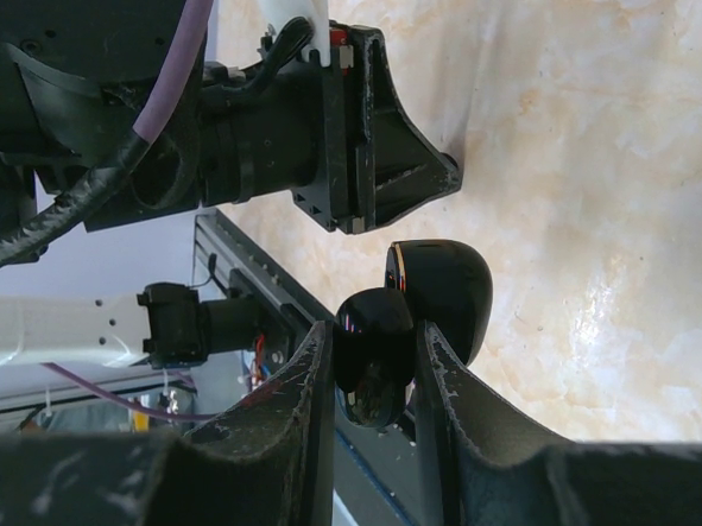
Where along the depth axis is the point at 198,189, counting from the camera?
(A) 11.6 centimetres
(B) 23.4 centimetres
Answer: B
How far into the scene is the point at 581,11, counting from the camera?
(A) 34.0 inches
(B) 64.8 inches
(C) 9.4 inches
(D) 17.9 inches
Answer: C
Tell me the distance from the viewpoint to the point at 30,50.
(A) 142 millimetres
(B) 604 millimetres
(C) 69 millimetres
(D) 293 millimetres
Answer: A
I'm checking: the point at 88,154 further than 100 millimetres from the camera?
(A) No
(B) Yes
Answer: B
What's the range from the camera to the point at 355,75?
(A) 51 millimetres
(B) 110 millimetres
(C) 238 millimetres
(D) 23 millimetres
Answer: C
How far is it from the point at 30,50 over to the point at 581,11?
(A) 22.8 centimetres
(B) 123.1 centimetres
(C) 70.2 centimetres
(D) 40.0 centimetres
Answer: A
